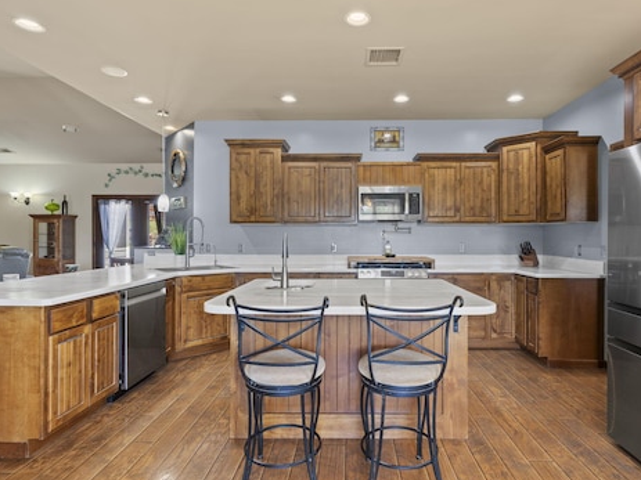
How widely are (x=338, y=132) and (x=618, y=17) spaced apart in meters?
3.23

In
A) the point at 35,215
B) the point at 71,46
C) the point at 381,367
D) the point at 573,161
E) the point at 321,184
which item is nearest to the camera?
the point at 381,367

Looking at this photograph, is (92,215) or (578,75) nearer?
(578,75)

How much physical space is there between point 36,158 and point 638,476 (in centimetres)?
1071

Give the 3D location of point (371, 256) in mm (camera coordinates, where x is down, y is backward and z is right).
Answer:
(201, -5069, 631)

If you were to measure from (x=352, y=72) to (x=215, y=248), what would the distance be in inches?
114

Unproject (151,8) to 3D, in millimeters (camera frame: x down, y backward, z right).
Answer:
(-1500, -2824, -1087)

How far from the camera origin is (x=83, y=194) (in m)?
9.33

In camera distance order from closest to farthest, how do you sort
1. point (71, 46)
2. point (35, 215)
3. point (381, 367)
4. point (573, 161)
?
point (381, 367)
point (71, 46)
point (573, 161)
point (35, 215)

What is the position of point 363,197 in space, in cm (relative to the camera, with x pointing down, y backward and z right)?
(-52, -504, 53)

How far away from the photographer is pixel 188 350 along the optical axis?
4.38 m

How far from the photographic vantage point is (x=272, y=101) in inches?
183

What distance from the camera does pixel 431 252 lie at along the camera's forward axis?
5292 mm

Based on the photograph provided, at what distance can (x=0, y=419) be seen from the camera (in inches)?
96.5

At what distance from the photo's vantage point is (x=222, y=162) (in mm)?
5534

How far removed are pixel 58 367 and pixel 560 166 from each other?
4.53 meters

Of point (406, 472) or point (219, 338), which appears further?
point (219, 338)

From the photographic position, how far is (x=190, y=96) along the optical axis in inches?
178

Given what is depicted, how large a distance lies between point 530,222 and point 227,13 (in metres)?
3.67

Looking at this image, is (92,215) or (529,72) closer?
(529,72)

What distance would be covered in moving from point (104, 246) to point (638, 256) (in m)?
9.59

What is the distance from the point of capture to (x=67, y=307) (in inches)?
104

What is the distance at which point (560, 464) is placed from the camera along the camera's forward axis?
221 centimetres
